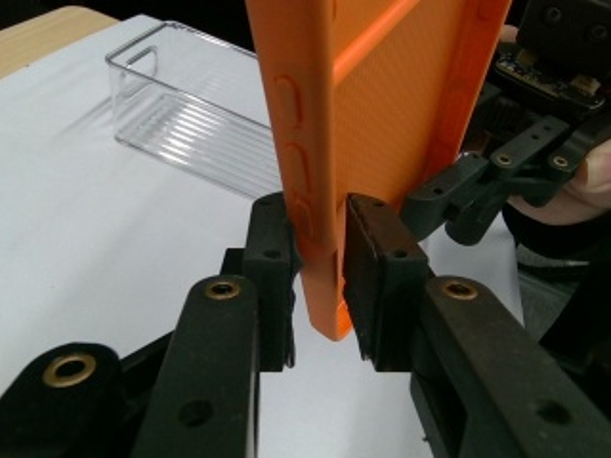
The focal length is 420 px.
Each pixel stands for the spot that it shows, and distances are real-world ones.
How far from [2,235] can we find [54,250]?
1.36 inches

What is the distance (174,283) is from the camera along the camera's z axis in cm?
27.9

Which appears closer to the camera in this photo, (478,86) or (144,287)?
(478,86)

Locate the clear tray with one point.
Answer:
[193,115]

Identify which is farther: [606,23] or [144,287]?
[144,287]

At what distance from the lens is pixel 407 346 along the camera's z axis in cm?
8.4

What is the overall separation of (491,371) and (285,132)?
5.0 centimetres

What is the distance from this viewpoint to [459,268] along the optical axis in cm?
36.6

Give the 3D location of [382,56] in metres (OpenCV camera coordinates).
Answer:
(0.020, -0.044, 0.107)

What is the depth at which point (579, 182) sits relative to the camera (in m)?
0.175

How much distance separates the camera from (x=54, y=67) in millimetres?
395

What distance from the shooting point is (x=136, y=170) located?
337mm

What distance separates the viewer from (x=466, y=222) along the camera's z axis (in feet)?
0.781

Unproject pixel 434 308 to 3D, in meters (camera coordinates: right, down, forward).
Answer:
(0.021, 0.013, 0.067)

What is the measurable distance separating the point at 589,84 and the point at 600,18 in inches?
1.04

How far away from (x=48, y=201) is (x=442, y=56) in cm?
28.2

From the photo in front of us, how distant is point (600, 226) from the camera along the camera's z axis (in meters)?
0.251

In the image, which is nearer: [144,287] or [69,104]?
[144,287]
